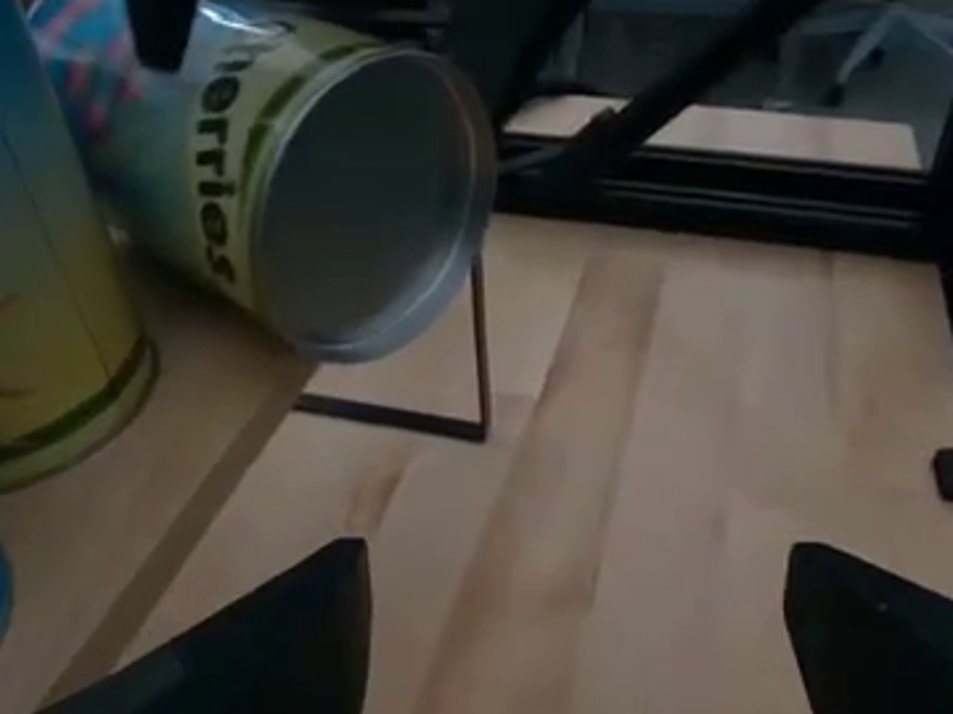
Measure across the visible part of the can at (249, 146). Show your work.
Real size ≈ 5.8 cm
Edges: (208, 286), (289, 15)
Size in pixels = sqrt((289 - 208)^2 + (286 - 15)^2) = 283 px
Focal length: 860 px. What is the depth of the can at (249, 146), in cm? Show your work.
Depth = focal length * real size / size in pixels = 860 * 5.8 / 283 = 17.6 cm
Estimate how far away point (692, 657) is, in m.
0.31
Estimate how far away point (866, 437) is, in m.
0.39
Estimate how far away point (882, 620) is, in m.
0.08
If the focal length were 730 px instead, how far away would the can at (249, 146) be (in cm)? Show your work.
Depth = focal length * real size / size in pixels = 730 * 5.8 / 283 = 15.0 cm
